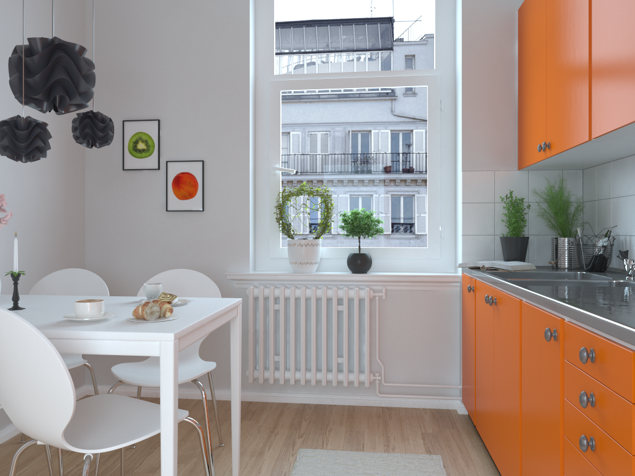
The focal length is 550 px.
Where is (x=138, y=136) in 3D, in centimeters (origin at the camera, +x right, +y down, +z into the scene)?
(-105, -61, 354)

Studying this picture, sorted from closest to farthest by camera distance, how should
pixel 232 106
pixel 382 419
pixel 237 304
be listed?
1. pixel 237 304
2. pixel 382 419
3. pixel 232 106

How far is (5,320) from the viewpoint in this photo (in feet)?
4.60

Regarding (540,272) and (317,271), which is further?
(317,271)

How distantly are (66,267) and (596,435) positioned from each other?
2.99 m

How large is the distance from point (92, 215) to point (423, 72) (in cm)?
232

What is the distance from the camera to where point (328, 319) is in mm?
3391

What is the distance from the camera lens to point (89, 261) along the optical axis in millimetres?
3589

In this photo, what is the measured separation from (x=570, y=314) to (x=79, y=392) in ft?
10.0

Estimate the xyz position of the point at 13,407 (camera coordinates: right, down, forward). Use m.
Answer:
(-0.80, 0.49, 1.54)

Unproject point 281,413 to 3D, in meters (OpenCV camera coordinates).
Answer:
(-0.11, 1.06, 3.20)

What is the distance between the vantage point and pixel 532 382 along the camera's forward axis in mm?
1799

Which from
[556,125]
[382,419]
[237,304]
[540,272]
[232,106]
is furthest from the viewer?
[232,106]

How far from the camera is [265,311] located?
133 inches

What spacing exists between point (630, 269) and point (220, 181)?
2.28m

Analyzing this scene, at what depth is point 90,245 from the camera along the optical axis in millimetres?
3588

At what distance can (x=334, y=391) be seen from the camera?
339 centimetres

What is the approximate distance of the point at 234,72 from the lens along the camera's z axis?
11.4 feet

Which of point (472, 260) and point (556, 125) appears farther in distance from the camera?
point (472, 260)

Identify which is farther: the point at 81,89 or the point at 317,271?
the point at 317,271

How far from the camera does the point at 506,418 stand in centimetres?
214

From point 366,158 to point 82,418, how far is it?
7.67 ft

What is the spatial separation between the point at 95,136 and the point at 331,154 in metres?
1.64
